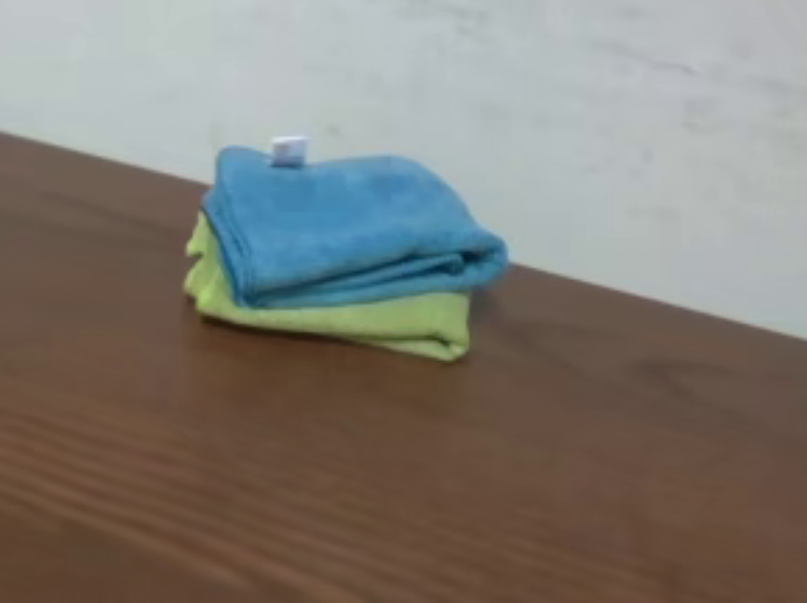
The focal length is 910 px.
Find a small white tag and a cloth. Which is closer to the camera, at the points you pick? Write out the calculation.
Small white tag: pixel (289, 160), depth ≈ 53.7 cm
Cloth: pixel (344, 230), depth ≈ 48.8 cm
Compare the depths: 48.8 < 53.7
Answer: cloth
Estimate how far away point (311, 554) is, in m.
0.356
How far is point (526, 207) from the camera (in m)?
0.645
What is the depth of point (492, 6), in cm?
59.1
